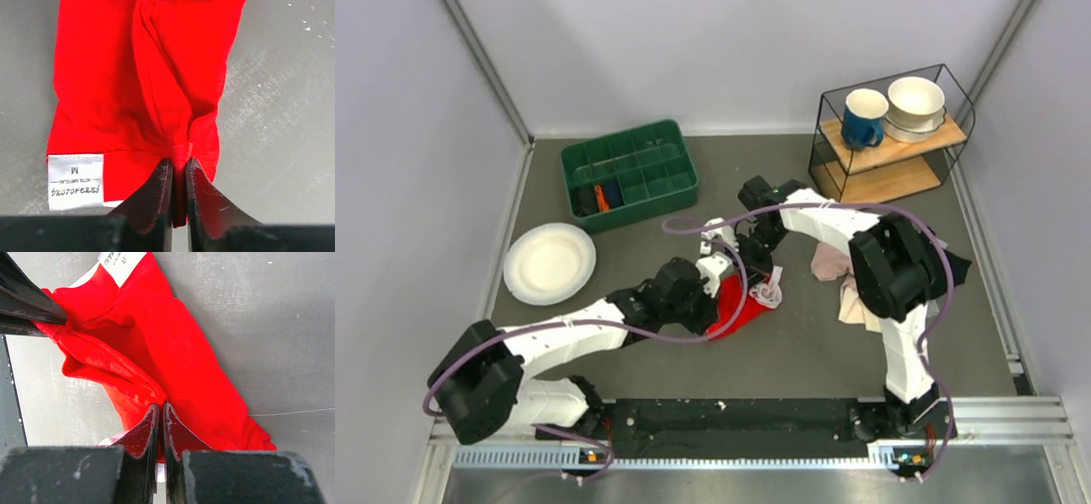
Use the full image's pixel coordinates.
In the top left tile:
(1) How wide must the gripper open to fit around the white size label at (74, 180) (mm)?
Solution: 31 mm or so.
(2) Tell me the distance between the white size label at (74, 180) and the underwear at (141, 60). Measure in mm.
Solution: I'd say 83 mm.
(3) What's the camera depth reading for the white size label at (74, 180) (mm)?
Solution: It's roughly 176 mm from the lens.
